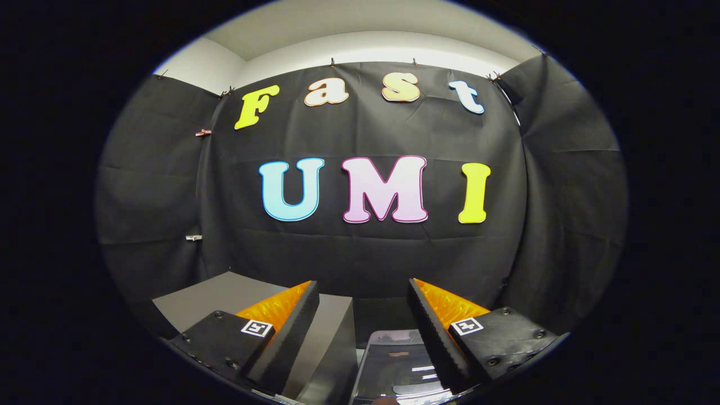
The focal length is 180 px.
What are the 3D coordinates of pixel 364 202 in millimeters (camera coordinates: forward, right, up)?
(678, -2, 12)

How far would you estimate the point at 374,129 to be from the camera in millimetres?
663

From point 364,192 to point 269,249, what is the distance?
516 millimetres

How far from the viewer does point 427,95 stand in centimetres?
63.6

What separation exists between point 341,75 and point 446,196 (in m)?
0.825

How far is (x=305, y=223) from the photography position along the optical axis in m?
0.696

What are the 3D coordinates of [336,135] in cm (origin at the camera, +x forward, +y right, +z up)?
(67.5, -11.5, 32.2)

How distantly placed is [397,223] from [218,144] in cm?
108.2

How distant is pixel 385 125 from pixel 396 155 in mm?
153

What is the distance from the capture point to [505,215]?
0.640 m

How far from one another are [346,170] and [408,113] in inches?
14.99

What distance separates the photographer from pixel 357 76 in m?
0.655

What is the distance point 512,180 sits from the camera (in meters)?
0.628

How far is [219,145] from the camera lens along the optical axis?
2.362 ft

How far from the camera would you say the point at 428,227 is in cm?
66.5

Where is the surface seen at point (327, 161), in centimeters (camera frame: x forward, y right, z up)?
(68.1, -14.7, 19.9)

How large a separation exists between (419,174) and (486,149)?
0.362m

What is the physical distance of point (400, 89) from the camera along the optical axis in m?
0.646
